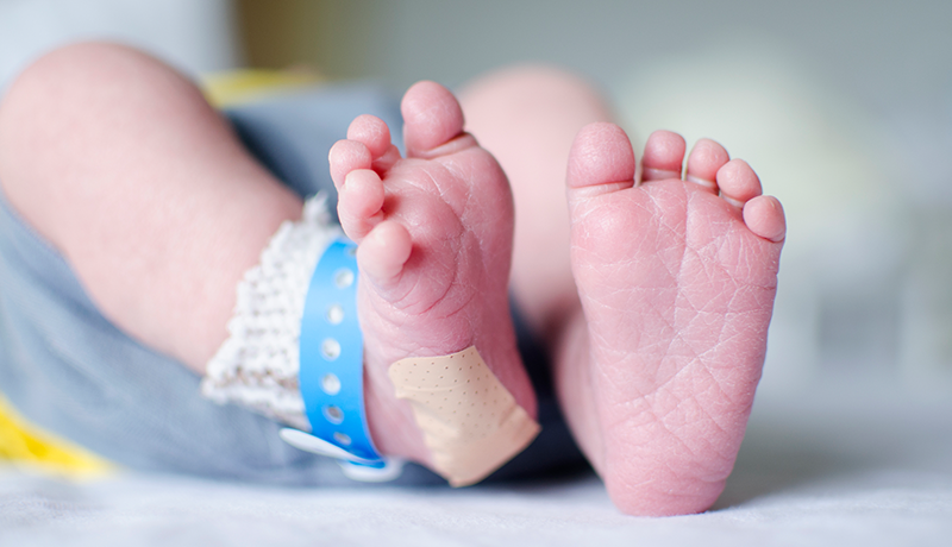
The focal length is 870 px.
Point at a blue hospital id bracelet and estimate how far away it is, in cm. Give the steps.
Position in the image: (336, 371)
Endpoints: (331, 243), (348, 476)
Apparent size = √((348 - 331)² + (476 - 243)²) = 234 px
True size ≈ 4.6 cm
Depth = focal length × true size / apparent size = 870 × 4.6 / 234 = 17.1 cm
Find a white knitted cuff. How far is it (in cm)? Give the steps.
Position in the image: (273, 322)
Endpoints: (246, 406), (318, 194)
Apparent size = √((318 - 246)² + (406 - 194)²) = 224 px
True size ≈ 4.5 cm
Depth = focal length × true size / apparent size = 870 × 4.5 / 224 = 17.5 cm
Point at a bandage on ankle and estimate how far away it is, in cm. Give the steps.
Position in the image: (463, 414)
Endpoints: (412, 358), (506, 460)
Apparent size = √((506 - 412)² + (460 - 358)²) = 139 px
True size ≈ 2.7 cm
Depth = focal length × true size / apparent size = 870 × 2.7 / 139 = 16.9 cm
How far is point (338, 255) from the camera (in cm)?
17.6
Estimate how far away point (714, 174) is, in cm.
16.4
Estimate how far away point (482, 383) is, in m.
0.17
